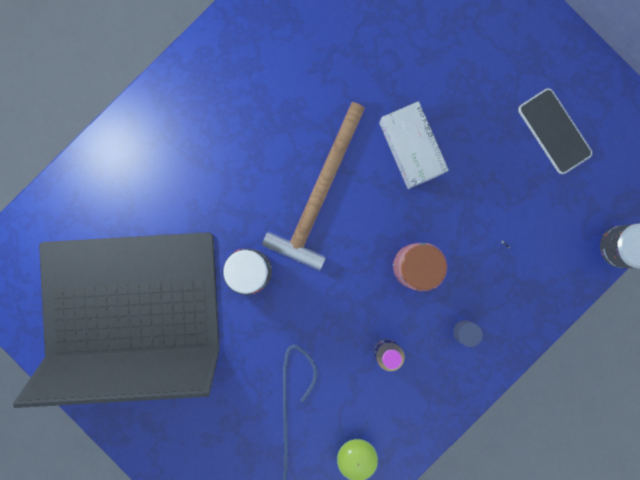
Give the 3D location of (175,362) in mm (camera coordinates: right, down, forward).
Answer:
(-243, 206, 1582)

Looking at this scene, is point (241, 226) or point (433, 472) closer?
point (241, 226)

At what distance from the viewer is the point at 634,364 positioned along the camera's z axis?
2.303m

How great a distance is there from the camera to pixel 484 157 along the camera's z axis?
1657 mm

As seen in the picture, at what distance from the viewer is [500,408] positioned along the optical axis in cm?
230.1

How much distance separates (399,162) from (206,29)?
41.5cm

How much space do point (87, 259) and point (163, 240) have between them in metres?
0.137

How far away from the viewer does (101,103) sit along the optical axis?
91.12 inches

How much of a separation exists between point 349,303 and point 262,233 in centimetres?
19.6

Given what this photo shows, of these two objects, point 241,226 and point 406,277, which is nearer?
point 406,277

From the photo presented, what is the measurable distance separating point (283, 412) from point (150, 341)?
26.3 centimetres

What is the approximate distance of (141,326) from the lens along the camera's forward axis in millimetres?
1640

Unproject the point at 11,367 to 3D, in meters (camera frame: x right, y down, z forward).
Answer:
(-0.755, 0.312, 2.304)

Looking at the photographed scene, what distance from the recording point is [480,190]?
1.656 meters

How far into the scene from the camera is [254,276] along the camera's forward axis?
5.066ft

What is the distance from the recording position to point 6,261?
5.428 feet

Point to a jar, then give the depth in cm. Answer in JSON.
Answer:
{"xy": [420, 266], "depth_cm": 151.6}

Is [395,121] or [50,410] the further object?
[50,410]
